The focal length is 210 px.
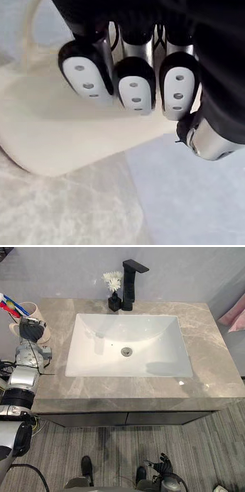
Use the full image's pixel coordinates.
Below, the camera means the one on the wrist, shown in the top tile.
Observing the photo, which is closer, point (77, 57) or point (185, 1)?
point (185, 1)

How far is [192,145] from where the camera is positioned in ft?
0.375

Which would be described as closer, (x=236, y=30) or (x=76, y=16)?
(x=236, y=30)

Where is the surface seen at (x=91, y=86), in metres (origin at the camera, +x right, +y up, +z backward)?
(-0.016, 0.019, -0.117)

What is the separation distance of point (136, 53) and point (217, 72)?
2.29 inches

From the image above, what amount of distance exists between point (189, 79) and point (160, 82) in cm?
1.6

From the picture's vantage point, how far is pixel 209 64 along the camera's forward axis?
5.7 cm

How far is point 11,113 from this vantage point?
0.154m

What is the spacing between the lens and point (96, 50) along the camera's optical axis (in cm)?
9.8

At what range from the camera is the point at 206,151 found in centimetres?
10.4

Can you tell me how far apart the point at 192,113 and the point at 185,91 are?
0.023m

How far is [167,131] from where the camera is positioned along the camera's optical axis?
16.3cm

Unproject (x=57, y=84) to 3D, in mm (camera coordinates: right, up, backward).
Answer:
(-41, 25, -150)

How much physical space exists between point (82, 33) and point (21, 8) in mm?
469

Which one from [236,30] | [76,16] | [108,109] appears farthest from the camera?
[108,109]

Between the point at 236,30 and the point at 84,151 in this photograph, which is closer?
the point at 236,30

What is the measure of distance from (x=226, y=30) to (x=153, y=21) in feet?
0.108

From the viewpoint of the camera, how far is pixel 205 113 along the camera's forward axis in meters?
0.086

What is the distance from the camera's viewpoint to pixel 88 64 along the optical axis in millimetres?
100

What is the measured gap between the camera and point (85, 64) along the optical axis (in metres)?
0.100

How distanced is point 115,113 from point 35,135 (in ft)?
0.176

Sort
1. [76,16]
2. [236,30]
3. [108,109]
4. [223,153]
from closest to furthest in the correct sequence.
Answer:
1. [236,30]
2. [76,16]
3. [223,153]
4. [108,109]

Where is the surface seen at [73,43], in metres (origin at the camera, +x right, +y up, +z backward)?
(-0.021, 0.035, -0.100)
